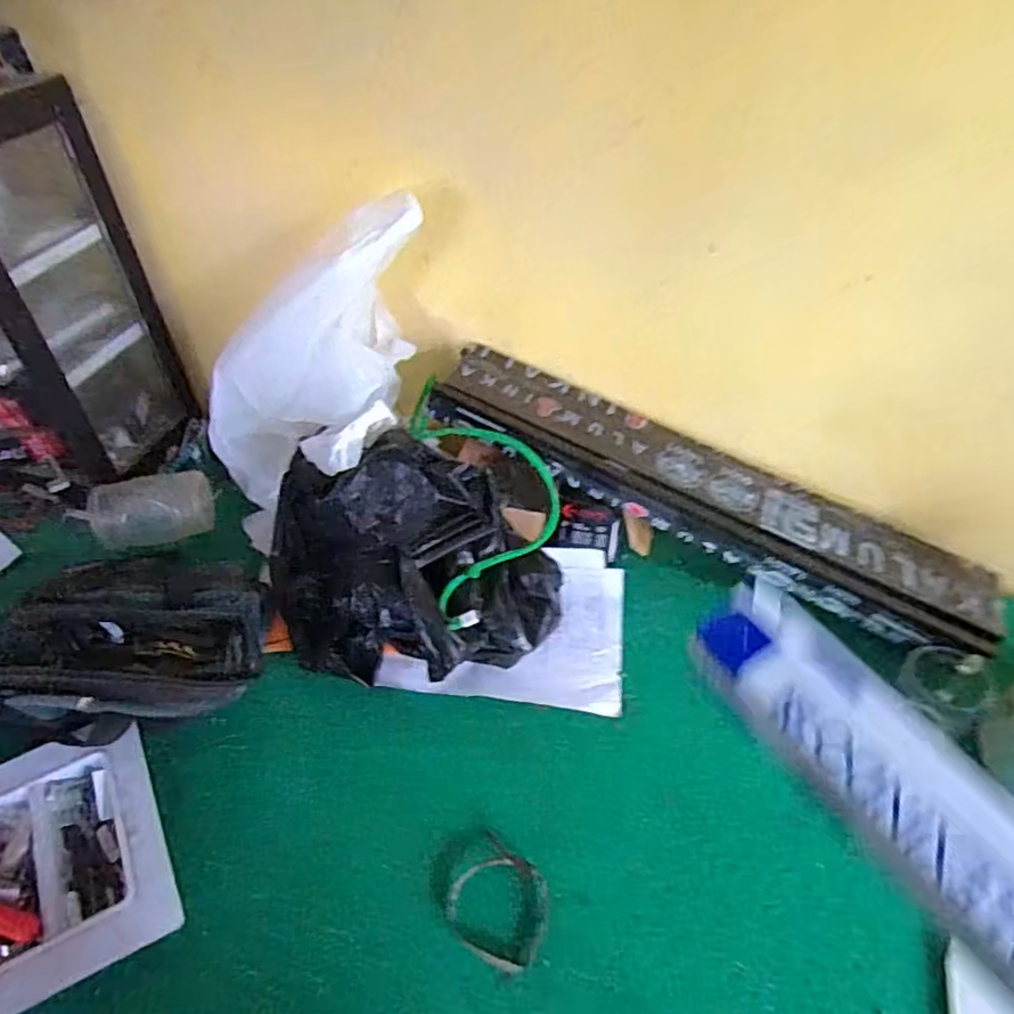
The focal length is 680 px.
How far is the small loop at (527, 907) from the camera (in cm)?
62.6
